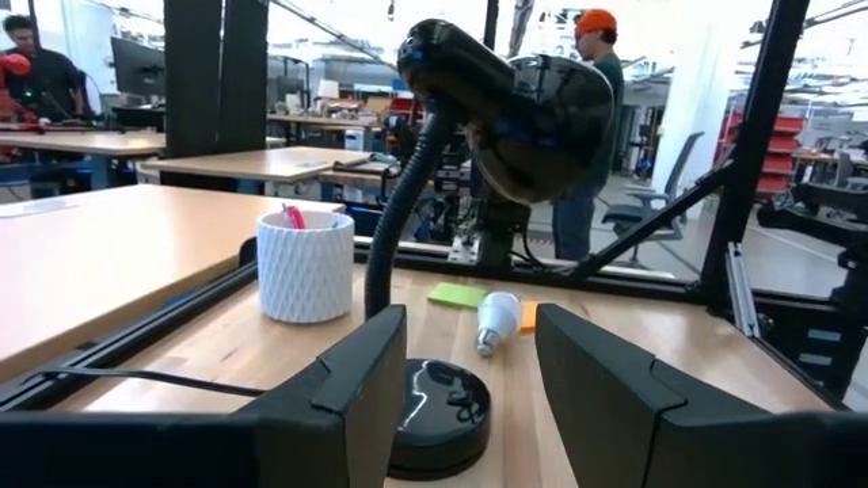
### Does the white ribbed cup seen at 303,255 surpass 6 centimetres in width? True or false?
true

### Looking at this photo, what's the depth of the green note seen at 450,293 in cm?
65.4

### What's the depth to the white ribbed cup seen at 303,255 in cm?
49.6

